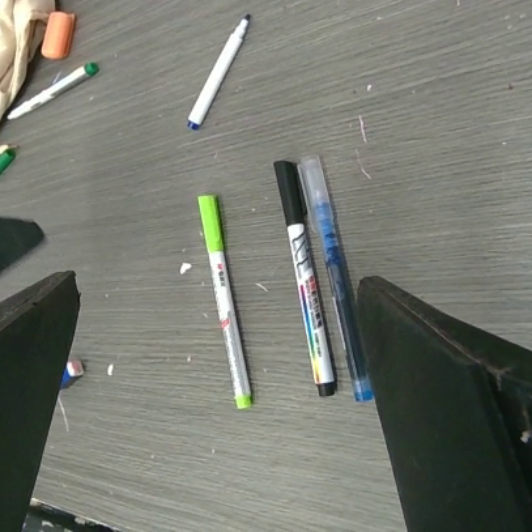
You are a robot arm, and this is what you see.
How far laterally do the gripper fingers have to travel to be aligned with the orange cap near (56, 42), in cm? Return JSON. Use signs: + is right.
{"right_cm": -14.7}
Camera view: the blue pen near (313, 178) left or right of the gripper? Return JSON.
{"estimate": "right"}
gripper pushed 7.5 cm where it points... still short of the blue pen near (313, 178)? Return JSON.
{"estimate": true}
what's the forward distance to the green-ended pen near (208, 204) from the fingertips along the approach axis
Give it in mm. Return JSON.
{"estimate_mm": 150}
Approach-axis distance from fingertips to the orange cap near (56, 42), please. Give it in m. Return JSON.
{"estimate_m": 0.338}
